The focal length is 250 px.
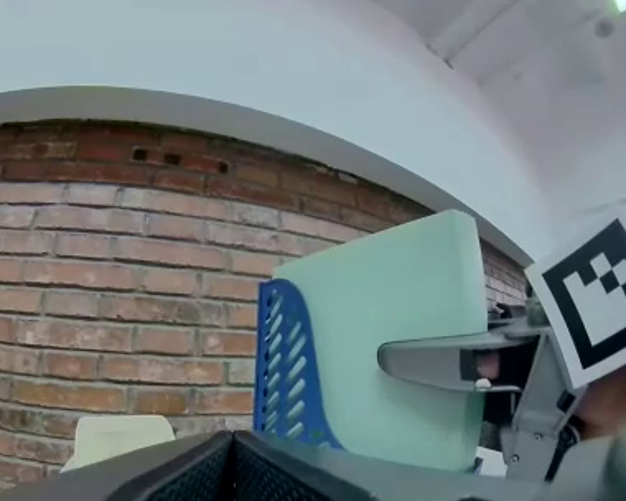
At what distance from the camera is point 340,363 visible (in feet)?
0.69

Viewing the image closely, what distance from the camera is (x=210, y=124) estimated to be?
1.646 ft

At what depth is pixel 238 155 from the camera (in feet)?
1.94

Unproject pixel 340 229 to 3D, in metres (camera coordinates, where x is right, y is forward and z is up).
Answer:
(0.072, 0.690, 0.055)

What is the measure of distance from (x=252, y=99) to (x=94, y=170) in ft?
1.19

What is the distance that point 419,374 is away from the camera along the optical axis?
152mm

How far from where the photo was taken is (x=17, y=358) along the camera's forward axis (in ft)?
0.68

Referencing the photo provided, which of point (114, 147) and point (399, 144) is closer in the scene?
point (114, 147)

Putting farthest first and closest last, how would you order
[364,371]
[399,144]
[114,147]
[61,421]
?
[399,144] → [114,147] → [61,421] → [364,371]

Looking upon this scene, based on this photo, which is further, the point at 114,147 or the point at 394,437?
the point at 114,147

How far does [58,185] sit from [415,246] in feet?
2.04

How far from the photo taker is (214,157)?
1.828 ft

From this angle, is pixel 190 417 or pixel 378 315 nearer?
pixel 378 315

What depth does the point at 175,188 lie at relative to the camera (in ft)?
1.58

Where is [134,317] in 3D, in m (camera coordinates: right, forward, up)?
(-0.316, 0.356, -0.110)

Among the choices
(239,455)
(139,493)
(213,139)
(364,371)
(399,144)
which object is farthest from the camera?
(399,144)

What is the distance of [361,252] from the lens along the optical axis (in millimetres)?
233

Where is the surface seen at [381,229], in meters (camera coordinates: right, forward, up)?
(0.204, 0.783, 0.064)

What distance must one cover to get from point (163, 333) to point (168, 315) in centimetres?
3.6

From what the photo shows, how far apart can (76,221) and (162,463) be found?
0.52 m

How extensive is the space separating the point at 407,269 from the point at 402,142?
0.63m

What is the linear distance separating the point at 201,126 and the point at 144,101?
13.2 centimetres

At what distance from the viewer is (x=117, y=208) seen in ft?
1.33
